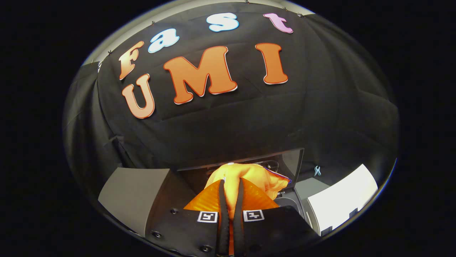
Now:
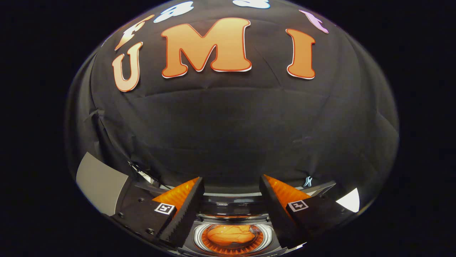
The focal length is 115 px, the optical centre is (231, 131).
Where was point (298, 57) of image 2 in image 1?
[270, 67]
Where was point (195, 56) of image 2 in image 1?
[196, 85]
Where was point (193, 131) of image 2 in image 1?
[206, 142]
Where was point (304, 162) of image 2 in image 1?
[307, 153]
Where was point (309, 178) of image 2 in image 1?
[317, 168]
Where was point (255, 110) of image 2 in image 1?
[249, 117]
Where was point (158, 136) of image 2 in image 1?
[177, 151]
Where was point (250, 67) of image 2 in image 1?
[236, 87]
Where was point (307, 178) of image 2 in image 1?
[315, 168]
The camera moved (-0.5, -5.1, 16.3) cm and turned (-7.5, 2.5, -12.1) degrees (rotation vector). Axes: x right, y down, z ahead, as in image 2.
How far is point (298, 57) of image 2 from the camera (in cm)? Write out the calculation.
Same point in image 1: (270, 67)
Lens distortion: too large to triangulate
Depth ≈ 34.7 cm
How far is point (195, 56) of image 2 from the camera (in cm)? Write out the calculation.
Same point in image 1: (196, 85)
Lens distortion: too large to triangulate
Depth ≈ 35.1 cm
